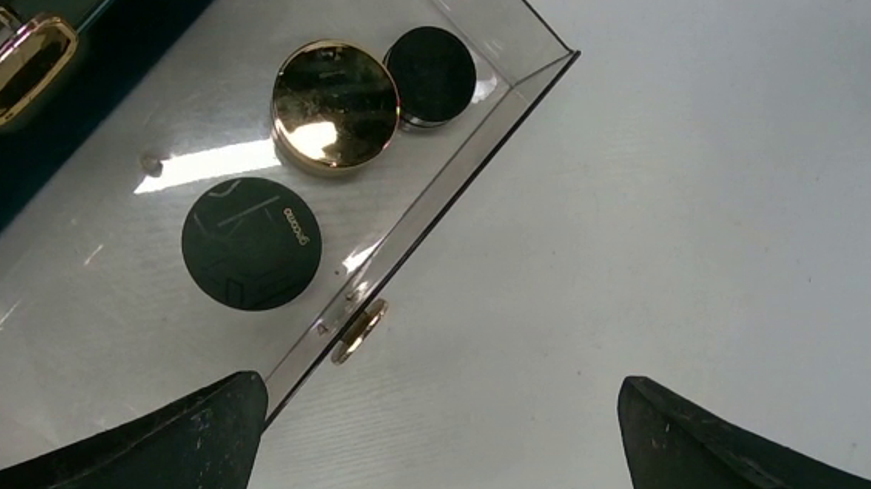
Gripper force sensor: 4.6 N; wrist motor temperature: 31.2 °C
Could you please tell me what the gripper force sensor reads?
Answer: The gripper force sensor reads 4.6 N.
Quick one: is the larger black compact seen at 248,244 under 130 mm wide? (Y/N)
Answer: Y
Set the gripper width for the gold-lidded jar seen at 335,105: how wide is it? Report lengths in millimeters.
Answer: Approximately 55 mm
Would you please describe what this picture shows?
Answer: A clear drawer with a gold knob holds a few round dark and gold containers above a pale surface, with two dark gripper fingers at the bottom of the view.
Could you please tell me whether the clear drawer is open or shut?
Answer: The clear drawer is open.
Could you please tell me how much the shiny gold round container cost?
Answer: I'm sorry, but the photo can't tell me its price.
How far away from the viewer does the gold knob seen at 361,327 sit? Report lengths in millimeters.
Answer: Approximately 278 mm
